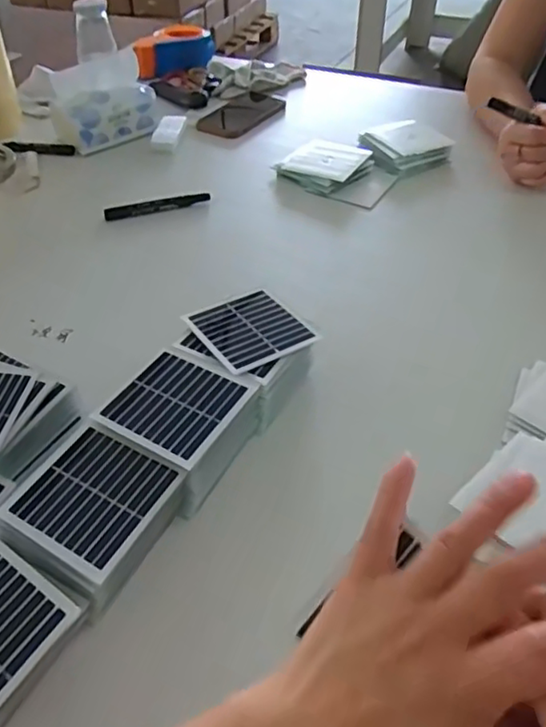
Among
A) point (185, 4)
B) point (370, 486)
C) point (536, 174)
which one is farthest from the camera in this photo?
point (185, 4)

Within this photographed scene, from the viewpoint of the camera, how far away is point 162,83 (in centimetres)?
101.9

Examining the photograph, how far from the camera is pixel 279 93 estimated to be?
3.296 feet

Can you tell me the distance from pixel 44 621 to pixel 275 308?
0.991 ft

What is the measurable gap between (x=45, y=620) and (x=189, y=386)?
0.184 m

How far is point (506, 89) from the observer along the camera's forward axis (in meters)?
0.882

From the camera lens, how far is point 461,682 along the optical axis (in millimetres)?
264

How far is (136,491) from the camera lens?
409 mm

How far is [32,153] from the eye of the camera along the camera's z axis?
0.830 m

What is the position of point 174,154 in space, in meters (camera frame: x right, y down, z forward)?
(-0.137, -0.292, 0.829)

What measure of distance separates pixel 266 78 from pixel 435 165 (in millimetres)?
361

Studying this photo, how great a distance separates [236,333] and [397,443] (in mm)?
248

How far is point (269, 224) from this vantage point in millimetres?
737

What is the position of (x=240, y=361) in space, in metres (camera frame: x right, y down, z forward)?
(-0.026, -0.002, 0.485)

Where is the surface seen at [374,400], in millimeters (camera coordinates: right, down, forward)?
(108, 38, 681)

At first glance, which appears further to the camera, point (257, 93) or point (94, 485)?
point (257, 93)

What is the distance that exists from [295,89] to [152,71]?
251mm

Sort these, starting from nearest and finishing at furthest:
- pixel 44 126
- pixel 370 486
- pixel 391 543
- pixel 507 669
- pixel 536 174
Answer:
pixel 507 669 < pixel 391 543 < pixel 370 486 < pixel 536 174 < pixel 44 126

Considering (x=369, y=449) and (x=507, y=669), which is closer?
(x=507, y=669)

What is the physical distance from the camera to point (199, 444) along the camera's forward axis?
42.3cm

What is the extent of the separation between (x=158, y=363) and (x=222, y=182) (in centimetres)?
38.2

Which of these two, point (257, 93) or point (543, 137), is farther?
point (257, 93)

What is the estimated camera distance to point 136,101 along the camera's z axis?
2.751 ft
